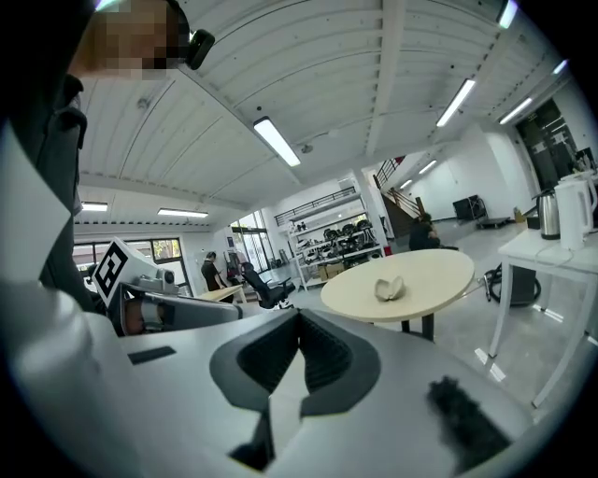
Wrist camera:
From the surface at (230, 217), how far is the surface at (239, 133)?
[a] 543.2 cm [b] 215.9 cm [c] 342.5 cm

c

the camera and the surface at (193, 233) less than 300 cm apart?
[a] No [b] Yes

a

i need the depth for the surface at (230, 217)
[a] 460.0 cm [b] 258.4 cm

a

